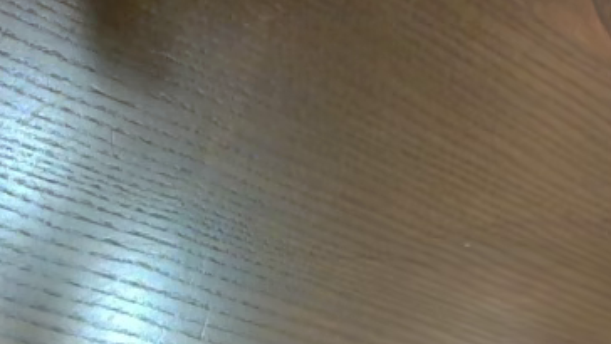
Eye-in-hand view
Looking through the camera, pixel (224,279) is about 19.9cm away.
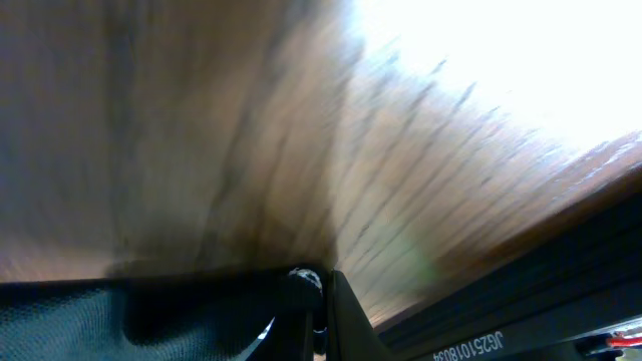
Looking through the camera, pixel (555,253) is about 11.4cm away.
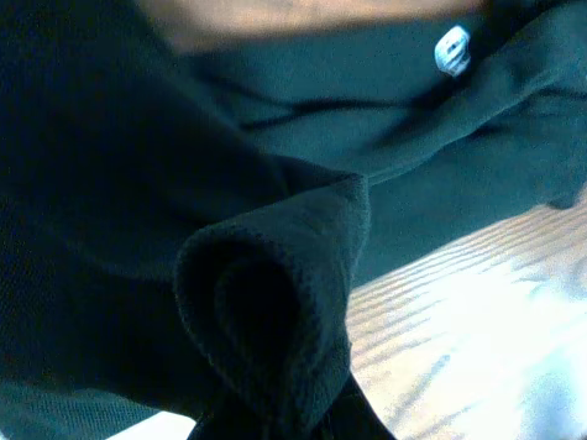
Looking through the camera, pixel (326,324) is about 7.3cm away.
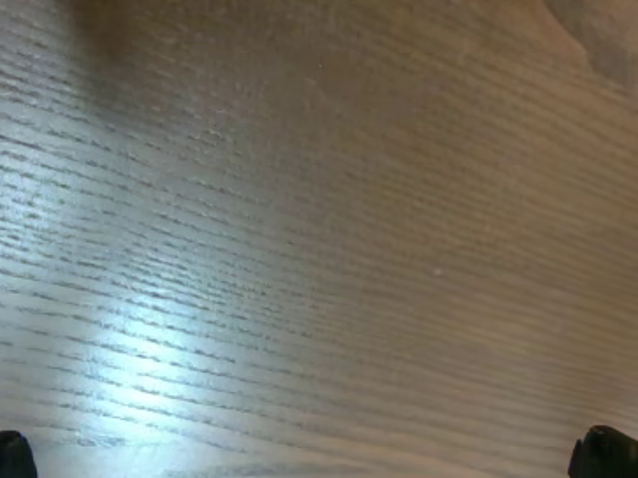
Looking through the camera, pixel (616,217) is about 22.0cm away.
